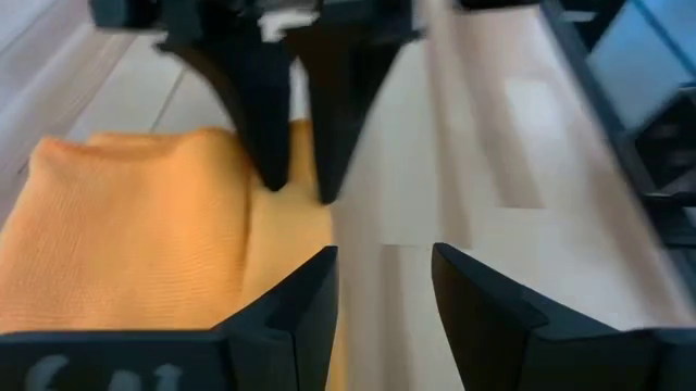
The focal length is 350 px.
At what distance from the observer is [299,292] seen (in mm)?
72

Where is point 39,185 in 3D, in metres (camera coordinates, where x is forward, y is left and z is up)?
(0.171, 0.153, 0.007)

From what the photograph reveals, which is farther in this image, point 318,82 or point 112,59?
point 112,59

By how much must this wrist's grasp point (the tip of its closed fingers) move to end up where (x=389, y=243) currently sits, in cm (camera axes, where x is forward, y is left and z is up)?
(7.0, -1.0, -0.4)

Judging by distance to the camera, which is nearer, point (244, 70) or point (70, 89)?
point (244, 70)

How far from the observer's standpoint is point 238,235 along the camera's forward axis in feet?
0.55

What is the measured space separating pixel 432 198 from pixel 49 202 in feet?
0.64

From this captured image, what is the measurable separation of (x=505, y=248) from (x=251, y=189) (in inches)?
5.30

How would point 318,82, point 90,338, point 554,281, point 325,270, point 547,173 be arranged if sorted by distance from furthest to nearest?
point 547,173
point 554,281
point 318,82
point 325,270
point 90,338

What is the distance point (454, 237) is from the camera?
0.18 meters

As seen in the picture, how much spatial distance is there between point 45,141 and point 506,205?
25.3 cm

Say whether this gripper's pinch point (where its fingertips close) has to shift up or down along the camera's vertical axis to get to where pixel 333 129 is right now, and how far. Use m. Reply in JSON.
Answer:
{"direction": "up", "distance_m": 0.048}

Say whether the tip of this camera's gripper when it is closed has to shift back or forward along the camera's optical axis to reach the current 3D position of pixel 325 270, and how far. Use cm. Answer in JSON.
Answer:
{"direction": "back", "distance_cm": 2.5}

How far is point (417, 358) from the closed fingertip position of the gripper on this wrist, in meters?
0.06

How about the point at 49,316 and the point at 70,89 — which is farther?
the point at 70,89

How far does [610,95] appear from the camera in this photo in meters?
0.24

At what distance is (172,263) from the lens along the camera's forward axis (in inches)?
6.22

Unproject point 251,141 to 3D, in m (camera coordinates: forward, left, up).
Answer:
(0.166, 0.047, 0.027)

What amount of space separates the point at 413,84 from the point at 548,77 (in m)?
0.11

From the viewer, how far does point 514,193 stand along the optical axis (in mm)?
205

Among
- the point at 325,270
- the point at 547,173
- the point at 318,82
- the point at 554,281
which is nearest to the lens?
the point at 325,270

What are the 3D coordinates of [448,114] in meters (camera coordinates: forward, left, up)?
(0.240, -0.067, 0.058)

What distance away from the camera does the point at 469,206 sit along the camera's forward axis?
197mm

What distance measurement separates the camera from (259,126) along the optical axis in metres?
0.17

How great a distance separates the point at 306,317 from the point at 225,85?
123mm

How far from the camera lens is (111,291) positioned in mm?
150

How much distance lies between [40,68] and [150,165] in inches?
5.63
